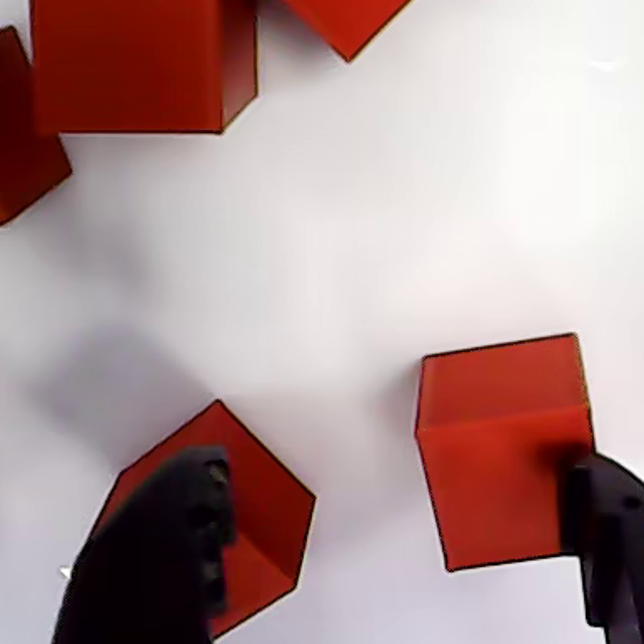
Q: How far does the camera sit from the red cubes located at (503, 446), in mm? Reply in plain English.
A: 111 mm, roughly.
Q: How wide should I open the fingers to get around the red cubes located at (503, 446), in mm? Reply in plain English.
A: 21 mm, roughly.
Q: What's the span of the red cubes located at (503, 446) along its longest direction, in mm? Reply in plain English.
A: It measures roughly 30 mm.
